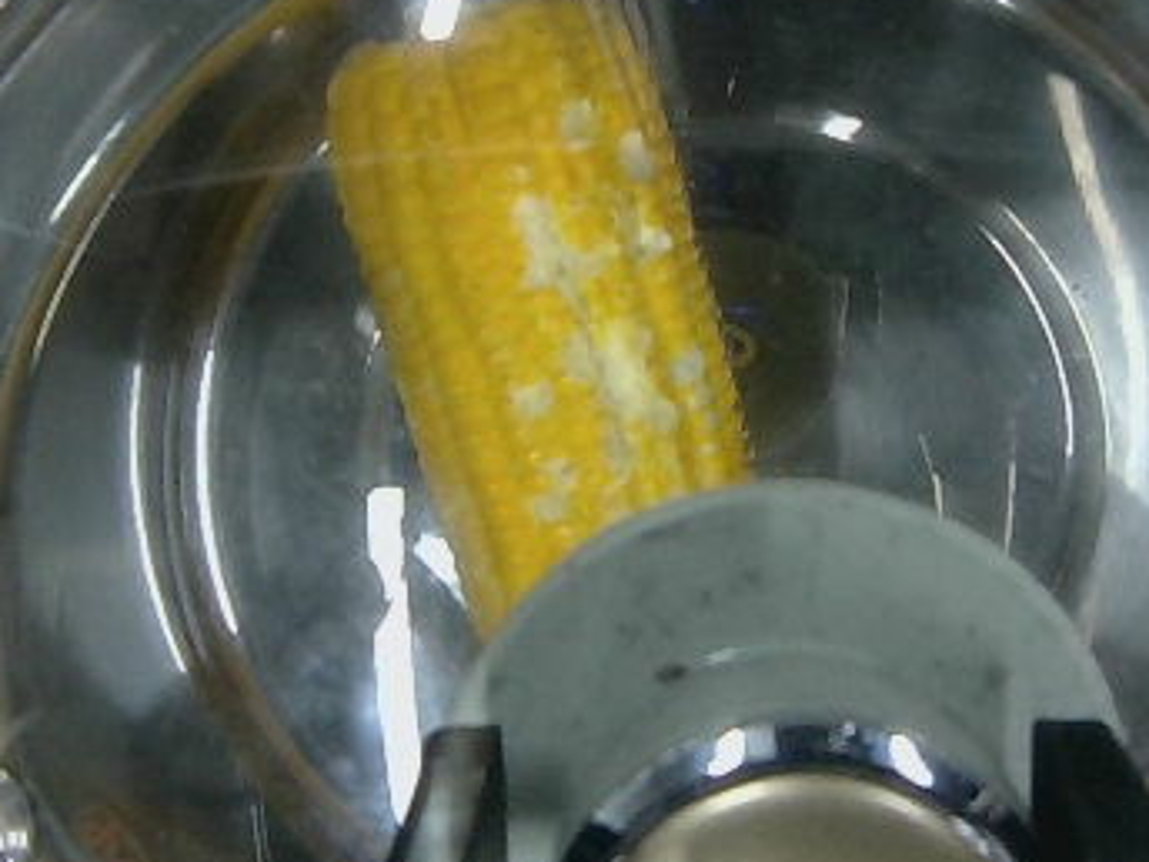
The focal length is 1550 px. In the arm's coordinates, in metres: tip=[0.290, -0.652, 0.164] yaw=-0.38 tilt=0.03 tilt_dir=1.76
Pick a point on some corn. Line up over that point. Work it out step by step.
Corn: pixel (542, 275)
Spot straight below the gripper: (762, 803)
Gap right in the image ≈ -0.027 m
Gap up in the image ≈ 0.048 m
Image right, in the arm's axes = (cos(yaw), sin(yaw)) = (cos(-0.38), sin(-0.38)) = (0.929, -0.371)
Image up, in the arm's axes = (-sin(yaw), cos(yaw)) = (0.371, 0.929)
Move = gap right · image right + gap up · image up = -0.027 · (0.929, -0.371) + 0.048 · (0.371, 0.929) = (-0.007, 0.055) m
Target = tip + move = (0.290, -0.652) + (-0.007, 0.055) = (0.283, -0.597) m
Distance to move = √((-0.007)² + 0.055²) = 0.055 m
Already lined up (within 0.02 m)? 0.055 ≥ 0.02, so no
